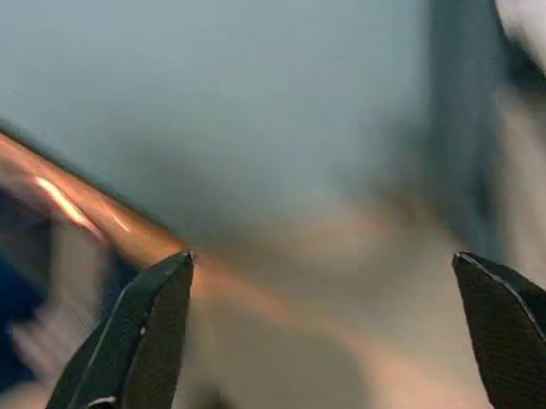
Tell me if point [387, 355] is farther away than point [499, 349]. Yes.
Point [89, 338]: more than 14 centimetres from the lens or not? No.
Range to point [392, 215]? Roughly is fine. 86 centimetres.
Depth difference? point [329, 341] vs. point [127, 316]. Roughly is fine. 74 centimetres.
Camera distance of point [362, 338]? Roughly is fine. 81 centimetres.
